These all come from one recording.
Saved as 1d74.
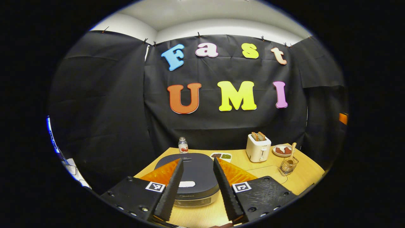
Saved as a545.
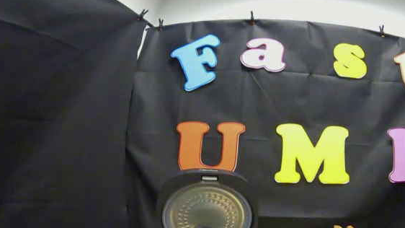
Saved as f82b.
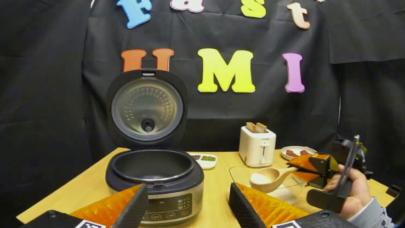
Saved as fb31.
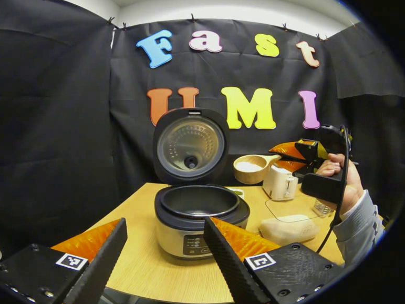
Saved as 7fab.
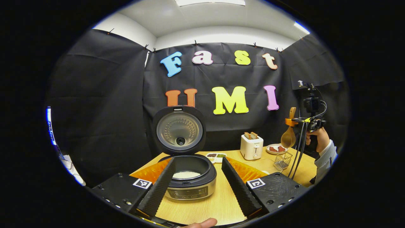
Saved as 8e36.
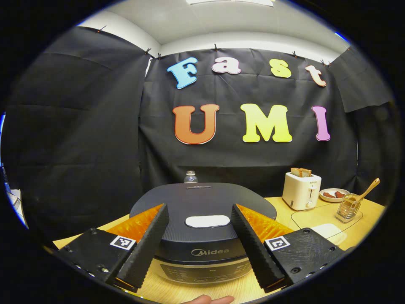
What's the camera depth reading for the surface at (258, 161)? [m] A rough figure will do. 0.79
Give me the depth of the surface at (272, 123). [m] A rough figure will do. 0.80
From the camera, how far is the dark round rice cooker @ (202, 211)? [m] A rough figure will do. 0.18
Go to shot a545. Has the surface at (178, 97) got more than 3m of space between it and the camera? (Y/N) N
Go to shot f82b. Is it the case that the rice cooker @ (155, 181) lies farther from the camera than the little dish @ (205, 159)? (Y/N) N
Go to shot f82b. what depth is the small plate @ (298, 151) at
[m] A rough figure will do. 0.82
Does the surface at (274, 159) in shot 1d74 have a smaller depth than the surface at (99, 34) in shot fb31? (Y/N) Y
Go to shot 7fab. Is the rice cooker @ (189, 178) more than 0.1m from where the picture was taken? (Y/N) Y
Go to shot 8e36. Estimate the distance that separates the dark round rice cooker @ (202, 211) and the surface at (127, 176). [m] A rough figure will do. 0.78
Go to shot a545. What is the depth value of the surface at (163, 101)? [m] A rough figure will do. 1.17
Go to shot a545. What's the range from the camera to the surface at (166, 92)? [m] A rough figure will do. 1.20
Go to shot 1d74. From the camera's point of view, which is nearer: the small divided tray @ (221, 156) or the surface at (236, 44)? small divided tray @ (221, 156)
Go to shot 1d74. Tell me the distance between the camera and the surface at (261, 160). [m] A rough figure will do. 0.49
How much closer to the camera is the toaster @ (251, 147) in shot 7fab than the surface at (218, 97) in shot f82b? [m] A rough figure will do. 0.47
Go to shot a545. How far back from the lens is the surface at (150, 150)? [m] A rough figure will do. 1.08
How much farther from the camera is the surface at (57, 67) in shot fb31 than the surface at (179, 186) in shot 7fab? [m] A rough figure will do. 0.29
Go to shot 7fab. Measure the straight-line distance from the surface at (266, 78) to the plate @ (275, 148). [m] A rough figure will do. 0.83
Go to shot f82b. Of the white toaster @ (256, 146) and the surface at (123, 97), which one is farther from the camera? white toaster @ (256, 146)
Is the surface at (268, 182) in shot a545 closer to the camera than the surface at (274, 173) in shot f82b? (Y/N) N
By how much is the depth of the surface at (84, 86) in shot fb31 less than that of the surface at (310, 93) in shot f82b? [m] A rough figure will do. 0.34
